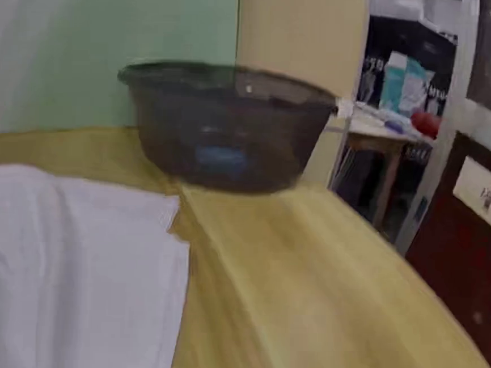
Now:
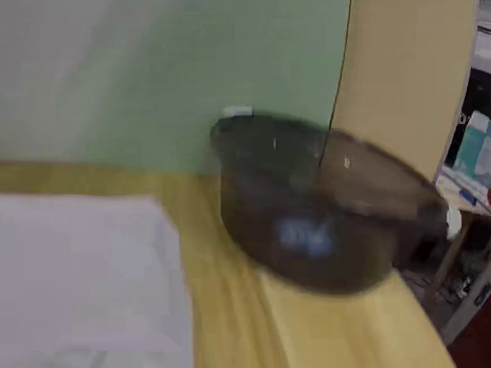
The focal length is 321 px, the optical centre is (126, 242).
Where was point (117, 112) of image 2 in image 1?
[42, 81]
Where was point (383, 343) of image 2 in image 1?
[306, 222]
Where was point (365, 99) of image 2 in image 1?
[268, 41]
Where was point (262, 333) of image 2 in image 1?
[185, 222]
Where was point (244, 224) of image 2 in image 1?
[159, 144]
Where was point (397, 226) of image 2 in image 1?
[285, 111]
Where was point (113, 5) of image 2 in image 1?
out of view
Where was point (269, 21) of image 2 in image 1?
out of view
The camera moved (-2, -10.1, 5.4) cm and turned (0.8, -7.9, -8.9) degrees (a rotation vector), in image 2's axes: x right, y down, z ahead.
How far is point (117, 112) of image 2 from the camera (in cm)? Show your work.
Match in image 1: (42, 81)
Lens distortion: too large to triangulate
Estimated depth ≈ 58.1 cm
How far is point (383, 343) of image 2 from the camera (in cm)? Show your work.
Match in image 1: (306, 222)
Lens distortion: too large to triangulate
Estimated depth ≈ 29.6 cm
